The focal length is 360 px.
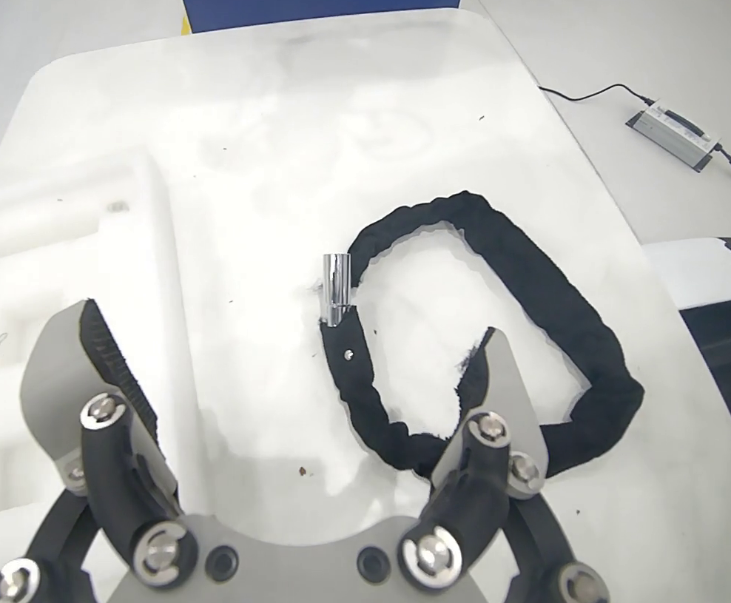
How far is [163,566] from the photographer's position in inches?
1.93

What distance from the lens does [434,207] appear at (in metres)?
0.30

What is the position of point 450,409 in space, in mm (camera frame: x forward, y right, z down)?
(240, 55, 71)

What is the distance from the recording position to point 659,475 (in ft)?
0.78

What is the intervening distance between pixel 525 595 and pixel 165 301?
23.6 centimetres

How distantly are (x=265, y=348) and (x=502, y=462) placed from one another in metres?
0.19

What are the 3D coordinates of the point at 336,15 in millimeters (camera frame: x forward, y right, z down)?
(512, -40, -416)

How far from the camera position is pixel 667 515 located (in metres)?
0.23

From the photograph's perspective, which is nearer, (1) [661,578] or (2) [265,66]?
(1) [661,578]

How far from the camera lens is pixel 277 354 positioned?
24.5 cm

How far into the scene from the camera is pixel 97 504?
0.191 ft

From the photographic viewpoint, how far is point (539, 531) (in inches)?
3.09

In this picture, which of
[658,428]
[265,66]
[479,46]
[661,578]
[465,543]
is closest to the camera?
[465,543]

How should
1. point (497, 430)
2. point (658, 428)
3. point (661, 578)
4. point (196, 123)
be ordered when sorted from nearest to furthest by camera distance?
point (497, 430) < point (661, 578) < point (658, 428) < point (196, 123)

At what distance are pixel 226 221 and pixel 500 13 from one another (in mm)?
2048

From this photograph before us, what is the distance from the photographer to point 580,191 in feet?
1.14

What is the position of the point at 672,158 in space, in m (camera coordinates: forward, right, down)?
(1.351, 1.064, -0.495)

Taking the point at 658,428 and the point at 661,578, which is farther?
the point at 658,428

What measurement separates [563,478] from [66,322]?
0.27 meters

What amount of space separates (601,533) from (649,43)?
2304mm

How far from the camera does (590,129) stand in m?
1.38

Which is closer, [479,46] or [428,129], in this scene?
[428,129]

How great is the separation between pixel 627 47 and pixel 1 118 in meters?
2.71
